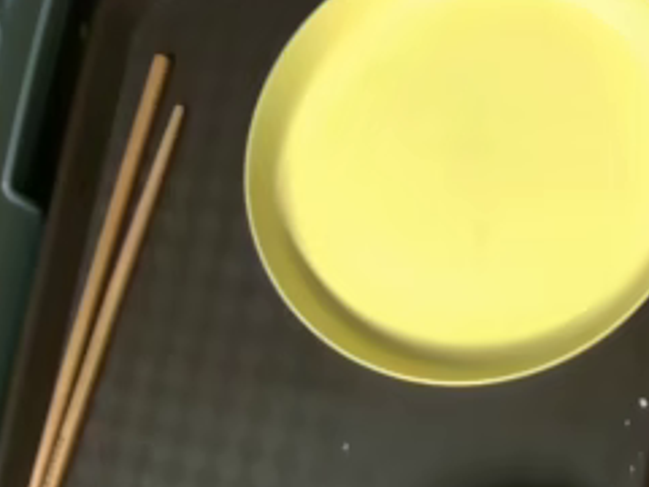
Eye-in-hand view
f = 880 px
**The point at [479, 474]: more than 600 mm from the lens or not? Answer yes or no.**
No.

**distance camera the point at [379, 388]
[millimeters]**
Roughly 367 mm.

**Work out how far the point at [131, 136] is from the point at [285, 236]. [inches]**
Roughly 4.0 in.

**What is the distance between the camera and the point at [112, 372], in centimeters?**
Roughly 41.4 cm.

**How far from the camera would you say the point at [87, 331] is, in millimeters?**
Roughly 420 mm.

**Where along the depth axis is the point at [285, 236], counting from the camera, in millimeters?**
Roughly 387 mm.

